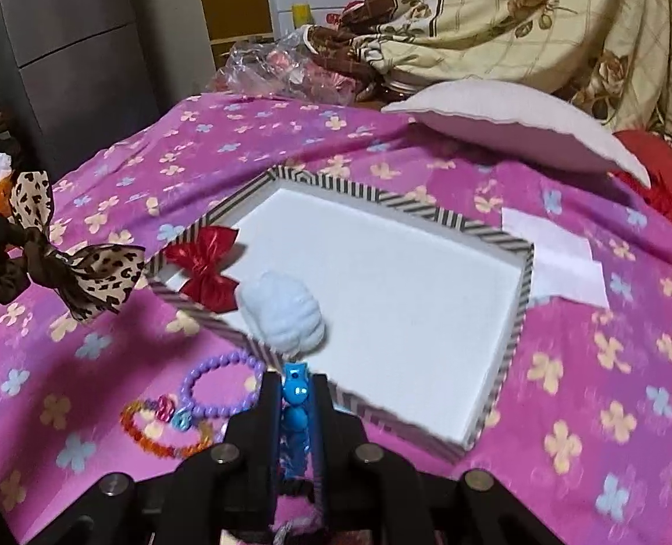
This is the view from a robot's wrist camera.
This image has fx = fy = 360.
What's the camera depth reading for pixel [114, 287] in centimetres? Round it. -> 19
What's the camera depth reading for pixel [253, 303] in centimetres? Round it. -> 28
What's the camera depth reading for pixel [374, 67] in centimetres? Round it. -> 81
What's the camera depth reading for pixel [51, 115] in centimetres? Round it. -> 88
What's the camera depth reading for pixel [416, 386] in centimetres? Round it. -> 26
